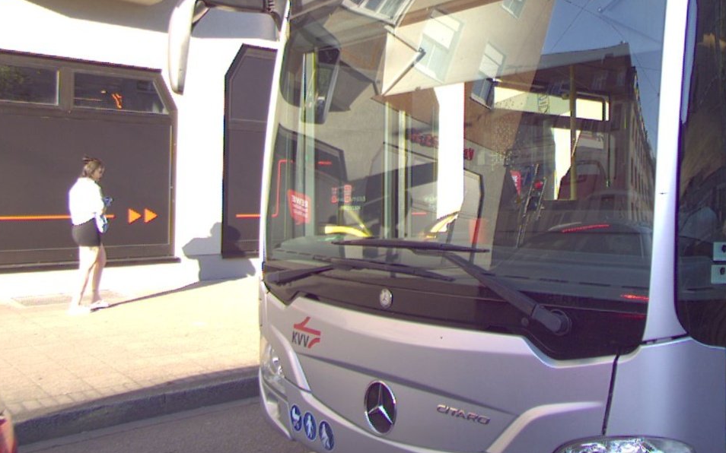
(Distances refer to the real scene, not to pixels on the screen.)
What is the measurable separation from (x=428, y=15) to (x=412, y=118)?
1408 millimetres

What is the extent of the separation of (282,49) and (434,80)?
115cm

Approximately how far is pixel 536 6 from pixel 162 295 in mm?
7029

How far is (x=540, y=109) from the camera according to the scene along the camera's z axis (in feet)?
12.0

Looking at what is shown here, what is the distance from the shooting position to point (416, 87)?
348cm

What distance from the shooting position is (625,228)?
2445mm

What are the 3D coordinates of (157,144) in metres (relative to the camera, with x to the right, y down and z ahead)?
(-2.70, -1.05, 9.90)

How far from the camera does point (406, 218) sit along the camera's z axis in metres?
4.77

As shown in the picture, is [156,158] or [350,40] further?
[156,158]

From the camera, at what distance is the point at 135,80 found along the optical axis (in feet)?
35.3

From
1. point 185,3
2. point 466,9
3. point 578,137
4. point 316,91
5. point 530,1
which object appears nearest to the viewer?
point 530,1

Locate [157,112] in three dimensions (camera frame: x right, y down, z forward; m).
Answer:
(-2.70, -1.45, 9.86)

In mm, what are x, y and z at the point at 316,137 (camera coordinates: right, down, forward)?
(-260, -473, 4175)

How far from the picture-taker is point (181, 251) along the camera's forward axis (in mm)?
9893

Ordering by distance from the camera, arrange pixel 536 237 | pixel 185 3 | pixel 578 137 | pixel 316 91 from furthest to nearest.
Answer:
1. pixel 578 137
2. pixel 316 91
3. pixel 185 3
4. pixel 536 237

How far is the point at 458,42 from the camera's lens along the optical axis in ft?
10.4

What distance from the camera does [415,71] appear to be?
342 centimetres

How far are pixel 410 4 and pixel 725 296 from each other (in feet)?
10.1

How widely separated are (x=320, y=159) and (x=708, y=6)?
7.13ft

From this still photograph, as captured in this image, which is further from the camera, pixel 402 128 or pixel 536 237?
pixel 402 128

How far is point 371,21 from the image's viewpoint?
12.1ft

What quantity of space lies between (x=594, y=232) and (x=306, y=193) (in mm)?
2073

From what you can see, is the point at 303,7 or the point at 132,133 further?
the point at 132,133
